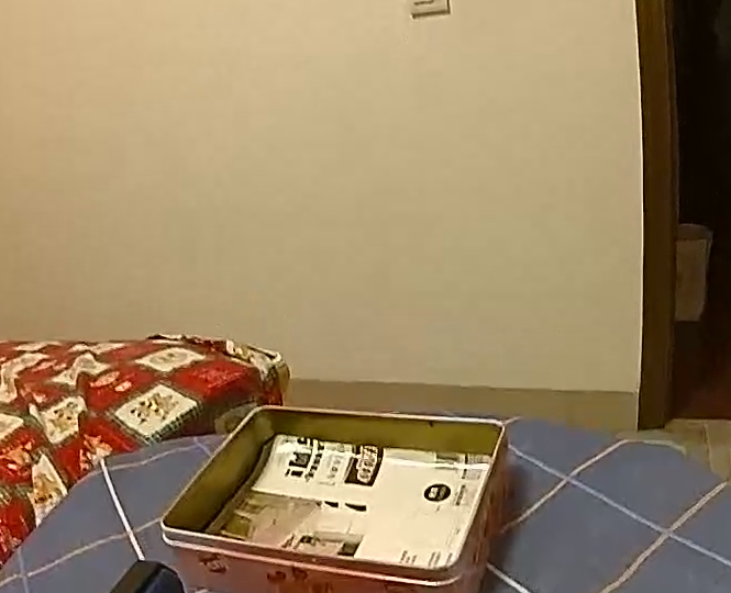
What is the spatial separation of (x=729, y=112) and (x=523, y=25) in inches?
69.38

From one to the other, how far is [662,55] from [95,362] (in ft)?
3.884

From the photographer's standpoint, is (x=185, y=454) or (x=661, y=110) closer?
(x=185, y=454)

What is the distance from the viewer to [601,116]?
1.324 m

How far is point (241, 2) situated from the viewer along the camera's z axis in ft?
4.933

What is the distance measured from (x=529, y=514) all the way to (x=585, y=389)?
3.964 ft

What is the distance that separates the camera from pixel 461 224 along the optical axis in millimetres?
1513

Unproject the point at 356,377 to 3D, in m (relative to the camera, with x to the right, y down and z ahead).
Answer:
(-0.024, 0.208, 1.748)

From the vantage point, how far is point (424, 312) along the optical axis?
5.306 ft

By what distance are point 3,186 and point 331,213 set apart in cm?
114.8

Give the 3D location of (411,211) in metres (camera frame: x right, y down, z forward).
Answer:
(0.103, -0.195, 1.541)

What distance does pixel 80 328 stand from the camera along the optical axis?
202.3cm

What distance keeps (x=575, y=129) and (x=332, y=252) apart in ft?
2.106

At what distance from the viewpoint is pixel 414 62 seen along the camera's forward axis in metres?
1.421

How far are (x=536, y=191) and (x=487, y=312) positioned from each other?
1.028 ft

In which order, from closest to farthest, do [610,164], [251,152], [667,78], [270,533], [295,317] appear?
[270,533] → [667,78] → [610,164] → [251,152] → [295,317]

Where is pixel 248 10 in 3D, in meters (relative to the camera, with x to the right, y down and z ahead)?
(-0.294, -0.685, 1.505)

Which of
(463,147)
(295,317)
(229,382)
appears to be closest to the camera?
(229,382)

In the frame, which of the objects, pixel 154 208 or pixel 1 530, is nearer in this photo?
pixel 1 530

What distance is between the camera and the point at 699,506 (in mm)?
378

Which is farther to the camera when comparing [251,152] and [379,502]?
[251,152]

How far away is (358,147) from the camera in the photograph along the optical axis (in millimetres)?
1531

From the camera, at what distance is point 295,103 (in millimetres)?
1547
